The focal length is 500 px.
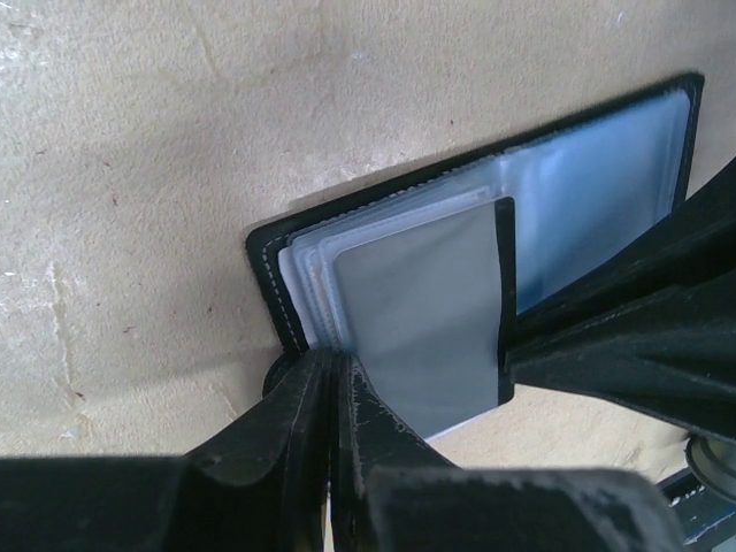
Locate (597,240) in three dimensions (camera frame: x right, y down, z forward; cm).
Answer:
(8.1, -1.2, 17.6)

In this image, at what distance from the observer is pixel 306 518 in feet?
0.291

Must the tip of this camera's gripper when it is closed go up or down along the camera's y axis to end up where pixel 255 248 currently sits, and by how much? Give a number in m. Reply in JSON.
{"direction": "up", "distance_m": 0.032}

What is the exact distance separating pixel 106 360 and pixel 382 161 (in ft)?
0.306

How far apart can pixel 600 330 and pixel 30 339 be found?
0.497ft

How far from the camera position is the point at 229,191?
12.5 centimetres

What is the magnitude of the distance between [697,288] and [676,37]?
0.289 feet

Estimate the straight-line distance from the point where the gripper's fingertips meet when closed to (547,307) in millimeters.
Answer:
71

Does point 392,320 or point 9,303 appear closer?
point 9,303

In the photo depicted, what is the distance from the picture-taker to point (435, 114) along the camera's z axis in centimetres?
13.8

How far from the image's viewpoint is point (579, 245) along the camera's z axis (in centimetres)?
17.4

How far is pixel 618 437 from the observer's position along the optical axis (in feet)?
0.914

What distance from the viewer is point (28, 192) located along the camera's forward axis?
0.107 m

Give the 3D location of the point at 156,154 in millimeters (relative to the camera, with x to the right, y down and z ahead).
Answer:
(-49, -28, 114)

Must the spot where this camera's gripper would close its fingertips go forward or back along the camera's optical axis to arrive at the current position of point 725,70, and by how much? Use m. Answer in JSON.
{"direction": "forward", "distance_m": 0.026}

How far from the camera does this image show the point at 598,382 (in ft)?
0.501

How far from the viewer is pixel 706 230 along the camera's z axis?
130 millimetres

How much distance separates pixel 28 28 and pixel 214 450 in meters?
0.088

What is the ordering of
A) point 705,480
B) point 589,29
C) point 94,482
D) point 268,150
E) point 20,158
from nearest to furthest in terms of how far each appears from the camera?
point 94,482 < point 20,158 < point 268,150 < point 589,29 < point 705,480

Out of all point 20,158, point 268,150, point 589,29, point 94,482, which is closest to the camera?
point 94,482

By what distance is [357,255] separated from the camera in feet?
0.444

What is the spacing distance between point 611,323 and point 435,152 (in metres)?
0.069

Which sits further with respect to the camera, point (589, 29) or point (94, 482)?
point (589, 29)

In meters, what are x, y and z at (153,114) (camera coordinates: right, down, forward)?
(-0.048, -0.036, 0.110)

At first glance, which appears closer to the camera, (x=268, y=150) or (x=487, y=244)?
(x=268, y=150)

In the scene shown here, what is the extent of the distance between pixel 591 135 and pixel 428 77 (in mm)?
59

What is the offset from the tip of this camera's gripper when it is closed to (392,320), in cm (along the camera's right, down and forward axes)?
(1.8, -1.2, 0.1)
